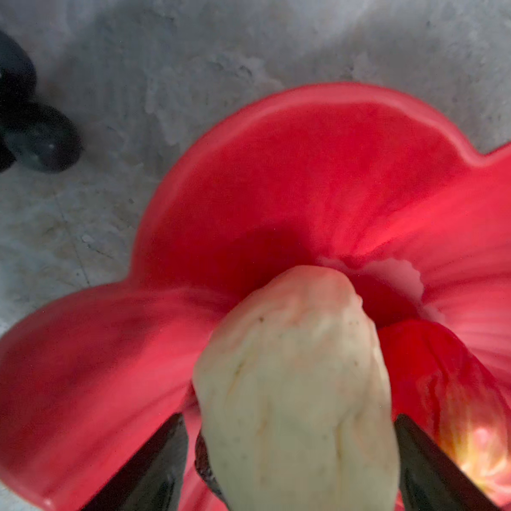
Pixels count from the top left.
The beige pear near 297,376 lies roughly 2.9 cm from the fingertips.
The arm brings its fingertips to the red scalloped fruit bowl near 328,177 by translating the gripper 1.1 cm right, 7.1 cm up and 2.2 cm forward.
